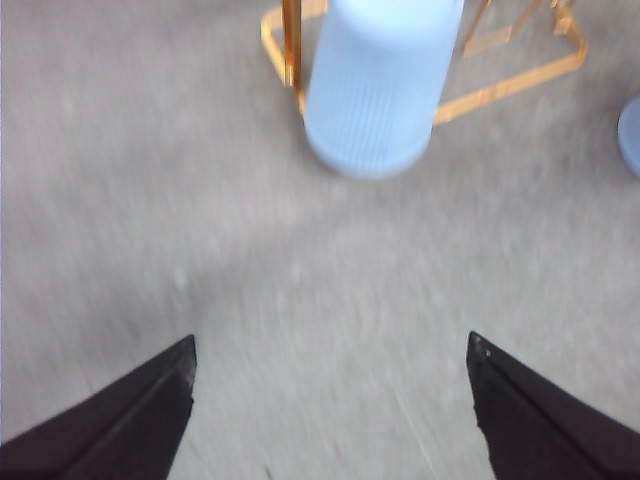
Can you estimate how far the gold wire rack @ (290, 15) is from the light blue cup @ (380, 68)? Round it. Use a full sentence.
Taking depth into account, the light blue cup @ (380, 68) and the gold wire rack @ (290, 15) are 10 cm apart.
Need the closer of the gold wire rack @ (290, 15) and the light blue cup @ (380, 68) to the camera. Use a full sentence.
For the gold wire rack @ (290, 15) versus the light blue cup @ (380, 68), closer to the camera is the light blue cup.
